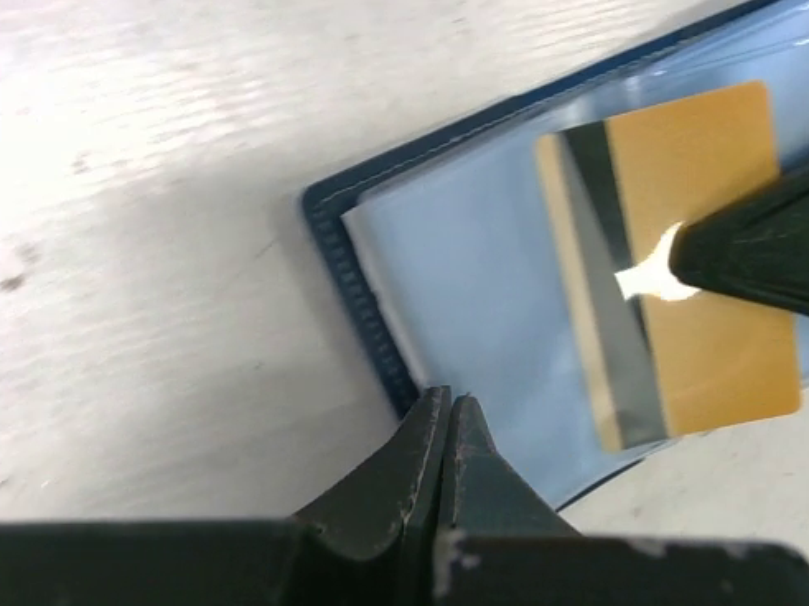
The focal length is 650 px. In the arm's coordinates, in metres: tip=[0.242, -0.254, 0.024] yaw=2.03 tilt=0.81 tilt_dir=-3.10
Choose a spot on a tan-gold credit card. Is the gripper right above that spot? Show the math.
Tan-gold credit card: at (679, 359)
Going straight down, the gripper lands at: (435, 396)
Offset right in the image ≈ 0.058 m
Offset up in the image ≈ 0.008 m
Image right, in the arm's axes = (cos(yaw), sin(yaw)) = (cos(2.03), sin(2.03)) = (-0.443, 0.896)
Image up, in the arm's axes = (-sin(yaw), cos(yaw)) = (-0.896, -0.443)
Move = offset right · image right + offset up · image up = 0.058 · (-0.443, 0.896) + 0.008 · (-0.896, -0.443) = (-0.033, 0.048) m
New position = tip + move = (0.242, -0.254) + (-0.033, 0.048) = (0.209, -0.206) m
Distance to move = √((-0.033)² + 0.048²) = 0.058 m
Lined up (within 0.02 m)? 0.058 ≥ 0.02, so no
